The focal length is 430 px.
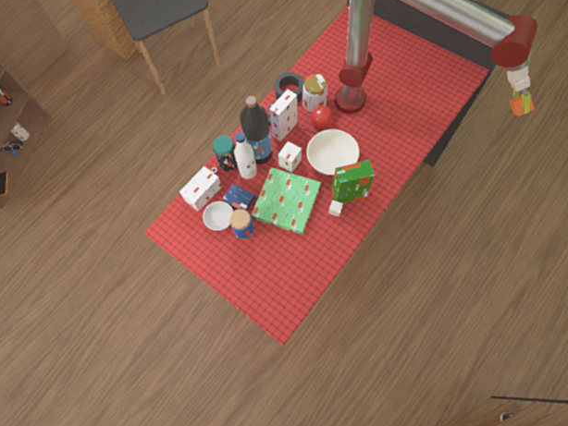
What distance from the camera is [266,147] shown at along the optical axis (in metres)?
1.441

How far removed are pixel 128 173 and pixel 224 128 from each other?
60.6 centimetres

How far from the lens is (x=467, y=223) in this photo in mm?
2195

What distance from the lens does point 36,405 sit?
1923 mm

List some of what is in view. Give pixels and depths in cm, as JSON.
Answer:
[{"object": "box", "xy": [284, 115], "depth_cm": 144.6}, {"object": "jar", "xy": [225, 152], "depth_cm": 140.1}, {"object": "bowl", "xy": [217, 215], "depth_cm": 145.2}]

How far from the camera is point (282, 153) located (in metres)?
1.450

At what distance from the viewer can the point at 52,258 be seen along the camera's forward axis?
2.197 metres

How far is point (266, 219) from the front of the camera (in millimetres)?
1417

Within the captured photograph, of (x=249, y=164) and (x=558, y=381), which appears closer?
(x=249, y=164)

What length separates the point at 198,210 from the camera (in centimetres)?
145.8

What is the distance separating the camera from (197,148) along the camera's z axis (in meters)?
2.416

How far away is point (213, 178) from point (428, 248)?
1.225 m

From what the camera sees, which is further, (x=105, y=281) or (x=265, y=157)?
(x=105, y=281)

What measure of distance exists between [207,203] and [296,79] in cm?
57.4

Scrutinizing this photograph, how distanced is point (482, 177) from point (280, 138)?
4.165 ft

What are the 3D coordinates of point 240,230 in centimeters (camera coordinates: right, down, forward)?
(-14.0, 5.4, 133.6)

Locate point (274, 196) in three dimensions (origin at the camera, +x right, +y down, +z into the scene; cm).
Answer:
(-3.5, -5.7, 144.7)

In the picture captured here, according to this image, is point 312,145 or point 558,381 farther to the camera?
point 558,381
